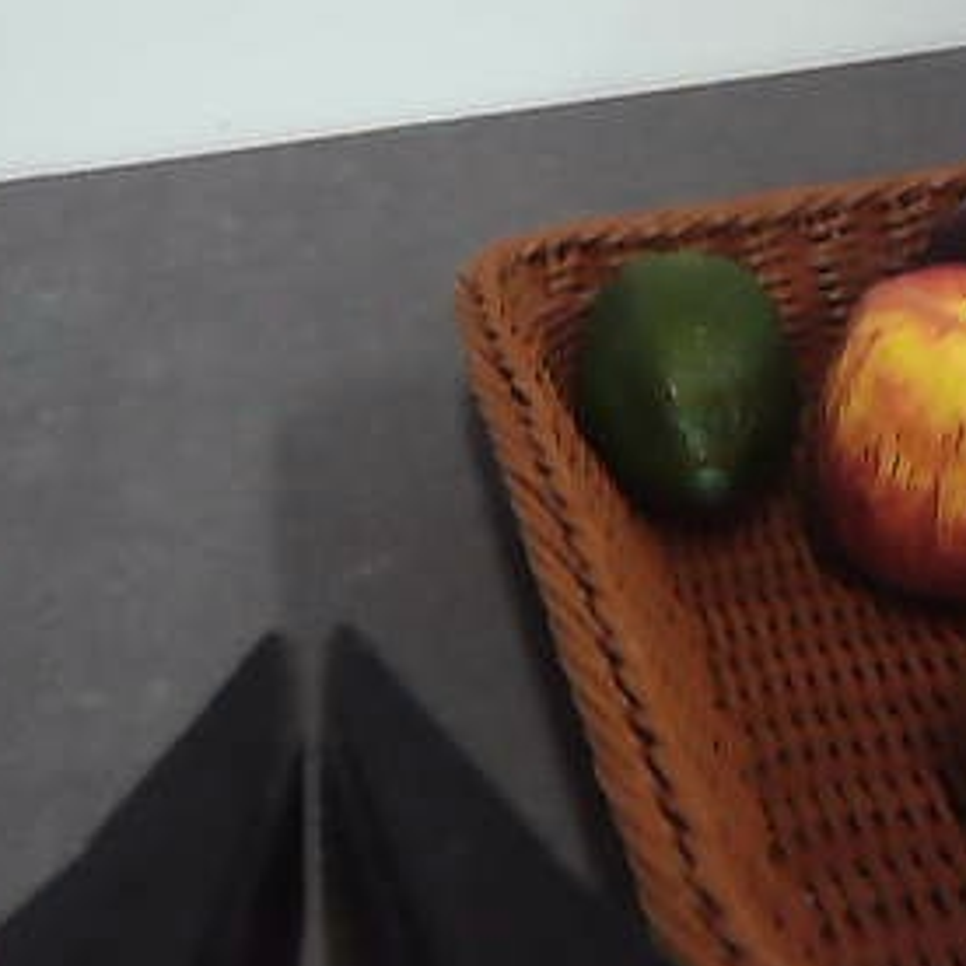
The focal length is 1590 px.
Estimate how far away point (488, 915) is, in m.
0.082
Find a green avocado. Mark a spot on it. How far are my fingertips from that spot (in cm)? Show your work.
Where the fingertips would meet: at (325, 678), depth ≈ 12.3 cm
Green avocado: at (687, 397), depth ≈ 37.9 cm
Forward = object depth - fingertip depth = 37.9 - 12.3 = 25.6 cm
Right of the fingertips ≈ 8.8 cm
Down from the fingertips ≈ -0.6 cm
Total distance = sqrt(forward^2 + right^2 + down^2) = sqrt(25.6^2 + 8.8^2 + (-0.6)^2) = 27.1 cm
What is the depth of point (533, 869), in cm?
8.6
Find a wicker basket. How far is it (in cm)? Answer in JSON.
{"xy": [757, 694], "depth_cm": 34.4}
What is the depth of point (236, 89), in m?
0.741
